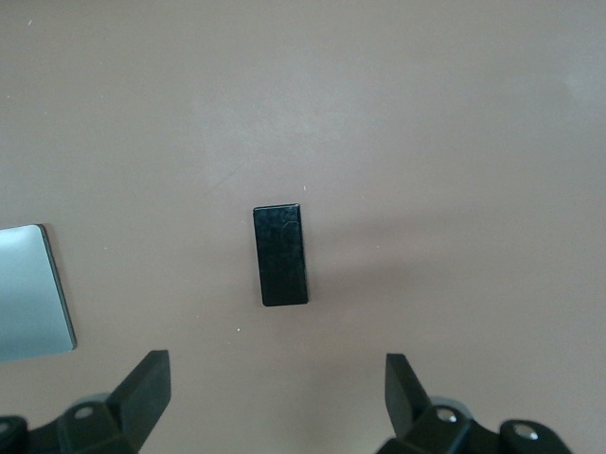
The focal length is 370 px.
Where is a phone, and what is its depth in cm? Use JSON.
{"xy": [281, 254], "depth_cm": 56.7}
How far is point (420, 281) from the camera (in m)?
0.58
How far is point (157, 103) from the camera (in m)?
0.55
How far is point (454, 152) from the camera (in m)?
0.55
